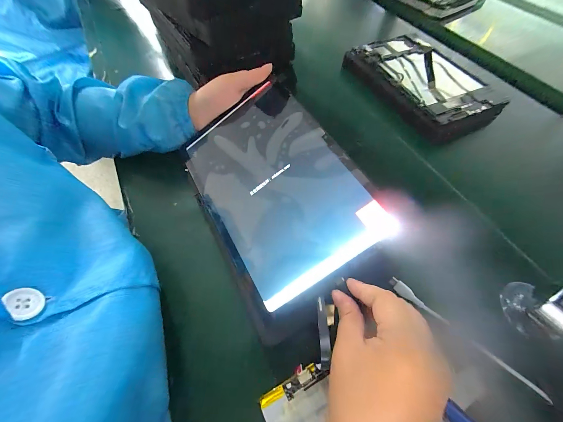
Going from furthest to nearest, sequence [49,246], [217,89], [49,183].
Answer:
[217,89]
[49,183]
[49,246]

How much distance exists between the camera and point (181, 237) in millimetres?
280

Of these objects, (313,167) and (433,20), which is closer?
(313,167)

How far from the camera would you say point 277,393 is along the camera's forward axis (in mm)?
204

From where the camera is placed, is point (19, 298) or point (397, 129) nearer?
point (19, 298)

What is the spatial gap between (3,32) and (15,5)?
0.350 ft

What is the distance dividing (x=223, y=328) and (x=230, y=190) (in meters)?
0.139

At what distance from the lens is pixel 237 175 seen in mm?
265

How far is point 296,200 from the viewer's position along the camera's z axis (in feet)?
0.777

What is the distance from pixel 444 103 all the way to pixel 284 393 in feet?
1.472

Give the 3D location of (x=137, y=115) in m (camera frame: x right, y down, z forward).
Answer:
(-0.170, -0.113, 0.281)

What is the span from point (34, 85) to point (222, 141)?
0.706ft

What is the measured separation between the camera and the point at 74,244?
0.179 meters

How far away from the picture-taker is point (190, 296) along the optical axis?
0.243m

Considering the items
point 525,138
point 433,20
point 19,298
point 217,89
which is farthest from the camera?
point 433,20

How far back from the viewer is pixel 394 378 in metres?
0.130

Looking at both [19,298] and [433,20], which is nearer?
[19,298]

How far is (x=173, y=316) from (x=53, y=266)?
11.0 cm

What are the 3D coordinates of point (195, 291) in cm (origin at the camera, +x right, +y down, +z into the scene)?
(-8.8, 8.3, 24.5)

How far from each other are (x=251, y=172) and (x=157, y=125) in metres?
0.137

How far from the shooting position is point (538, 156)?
42.2cm

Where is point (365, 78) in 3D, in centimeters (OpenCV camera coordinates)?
(14.9, -23.7, 42.4)

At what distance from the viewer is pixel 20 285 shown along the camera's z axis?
147 mm
